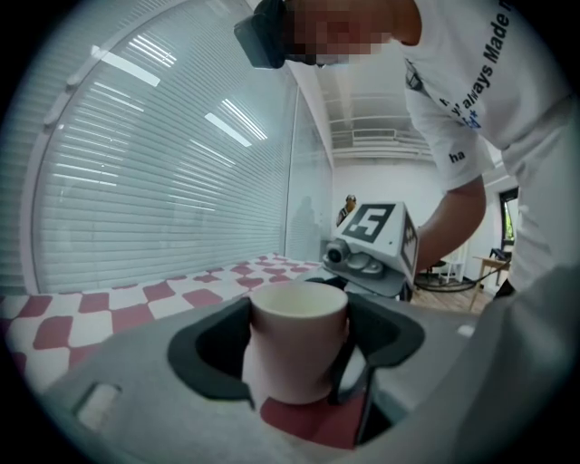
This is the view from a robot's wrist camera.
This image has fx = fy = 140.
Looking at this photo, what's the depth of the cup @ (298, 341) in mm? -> 78
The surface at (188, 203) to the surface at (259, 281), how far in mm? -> 342
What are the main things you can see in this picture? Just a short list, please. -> Pink cup, gripper jaws, checkered tablecloth, blinds, person, device with a marker
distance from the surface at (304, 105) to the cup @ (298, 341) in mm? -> 1861
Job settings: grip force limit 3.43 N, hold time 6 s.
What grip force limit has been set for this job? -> The grip force limit is set to 3.43 N.
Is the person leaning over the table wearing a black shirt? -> No, it's white.
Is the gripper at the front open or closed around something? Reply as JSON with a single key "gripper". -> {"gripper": "closed around something"}
